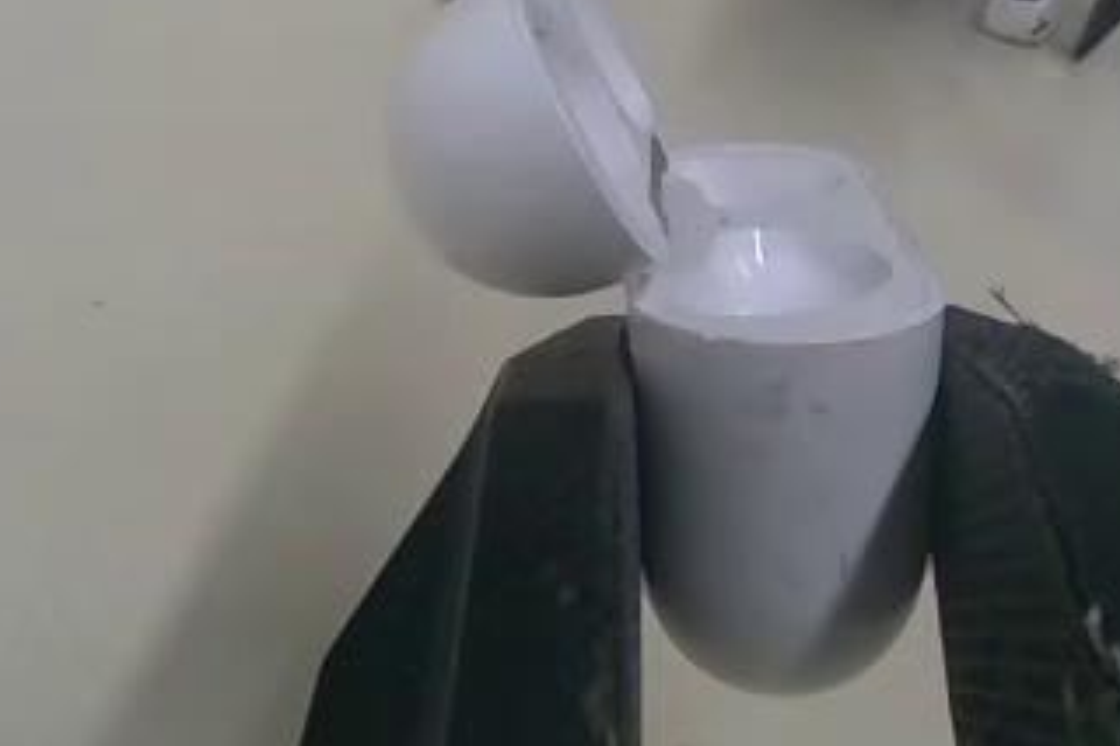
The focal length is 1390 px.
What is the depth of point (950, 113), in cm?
29.9
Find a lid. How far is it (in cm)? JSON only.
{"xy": [533, 159], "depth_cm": 8.4}
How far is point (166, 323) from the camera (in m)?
0.20
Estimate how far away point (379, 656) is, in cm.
6.6
